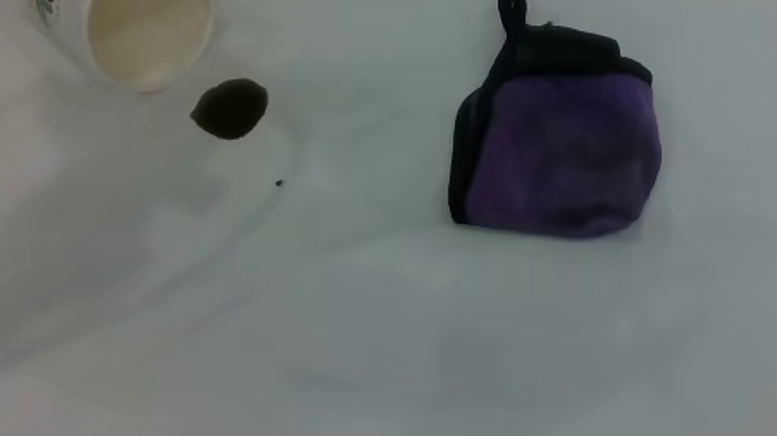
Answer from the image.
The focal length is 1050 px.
Panning a tight window horizontally from the rag toward the stain: is that a pan to the left or right?
left

If the right half of the photo were blacked out, could you still see the rag?
no

If held right in front of the wrist camera, which would block more of the view, the stain or the rag?
the rag

From a fixed spot the same distance from both, which of the rag or the stain would need more zoom to fill the frame?
the stain

